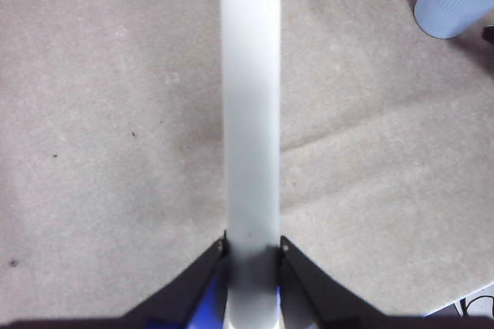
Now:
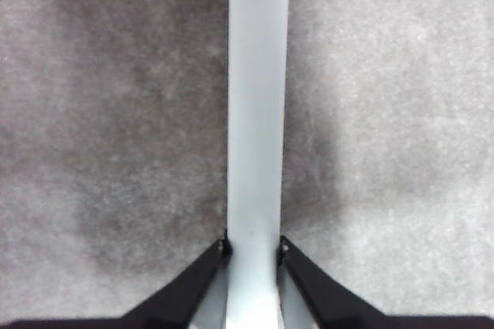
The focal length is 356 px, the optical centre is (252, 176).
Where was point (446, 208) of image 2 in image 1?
[371, 130]
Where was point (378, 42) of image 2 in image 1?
[321, 74]
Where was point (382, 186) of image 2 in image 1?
[339, 127]
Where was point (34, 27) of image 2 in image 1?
[199, 99]
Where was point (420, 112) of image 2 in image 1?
[347, 96]
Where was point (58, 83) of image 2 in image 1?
[209, 115]
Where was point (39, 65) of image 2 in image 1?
[202, 111]
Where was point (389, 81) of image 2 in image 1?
[330, 87]
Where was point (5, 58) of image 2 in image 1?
[191, 111]
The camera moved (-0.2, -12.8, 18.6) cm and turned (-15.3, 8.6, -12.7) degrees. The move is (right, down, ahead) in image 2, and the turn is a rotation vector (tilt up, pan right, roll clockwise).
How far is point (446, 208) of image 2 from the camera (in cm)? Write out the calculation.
Same point in image 1: (371, 130)
Lens distortion: small
Without the rotation = (371, 130) rotated by (15.3, -8.6, 12.7) degrees = (338, 55)
Parallax in y = 55 - 208 = -153 px
Pixels from centre = 55 - 176 = -121 px
Depth = (focal length × move down - pixels from centre × move ahead) / parallax = (356 × (-12.8) - (-121) × 18.6) / (-153) = (-4556.8 - (-2250.6)) / (-153) = -2306.2 / (-153) = 15.1 cm
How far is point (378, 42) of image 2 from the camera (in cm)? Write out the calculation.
Same point in image 1: (321, 74)
Lens distortion: small
Without the rotation = (321, 74) rotated by (15.3, -8.6, 12.7) degrees = (305, -21)
Parallax in x = 305 - 378 = -73 px
Pixels from centre = 305 - 252 = 53 px
Depth = (focal length × move right - pixels from centre × move ahead) / parallax = (356 × (-0.2) - 53 × 18.6) / (-73) = (-71.2 - 985.8) / (-73) = -1057 / (-73) = 14.5 cm
